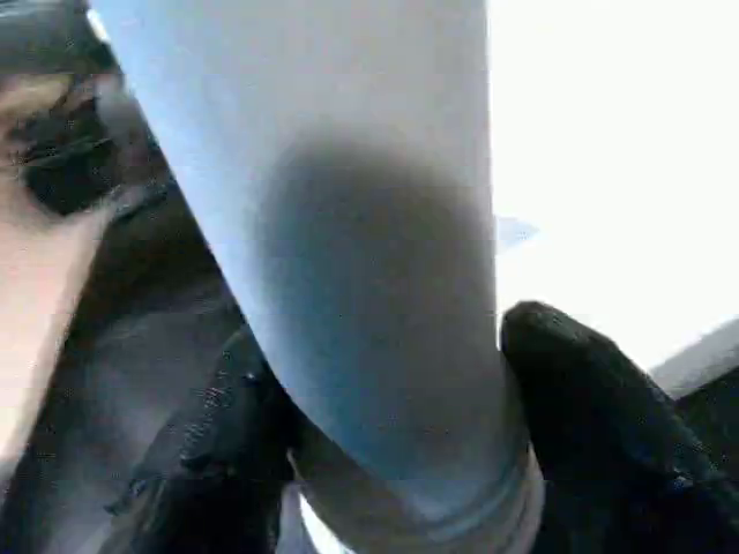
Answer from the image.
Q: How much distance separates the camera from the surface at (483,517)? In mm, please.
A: 81 mm
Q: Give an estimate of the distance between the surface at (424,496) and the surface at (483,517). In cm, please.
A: 1.2 cm
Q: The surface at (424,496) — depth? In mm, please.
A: 79 mm
